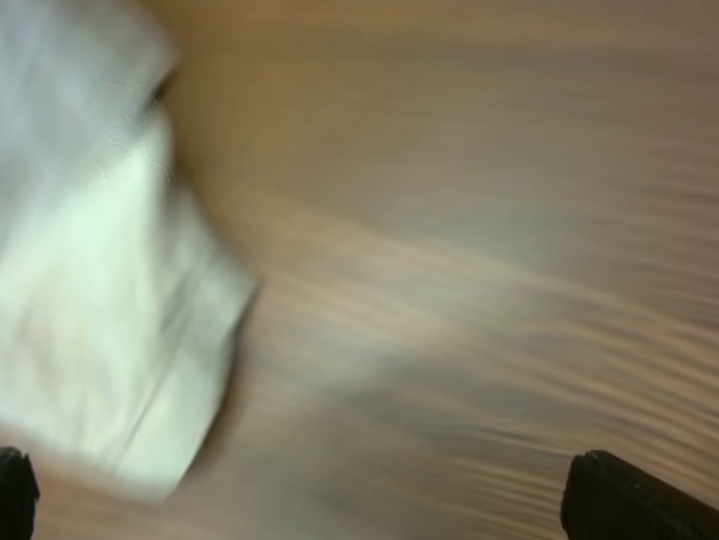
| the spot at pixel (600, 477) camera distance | 0.09 m |
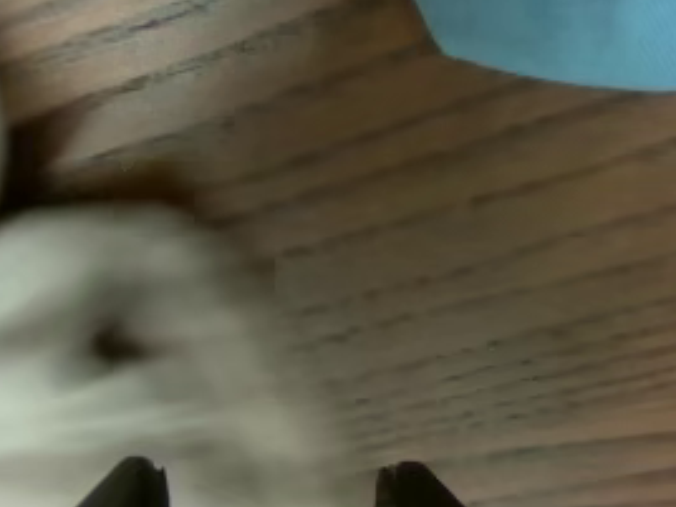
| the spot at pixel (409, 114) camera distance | 0.14 m |
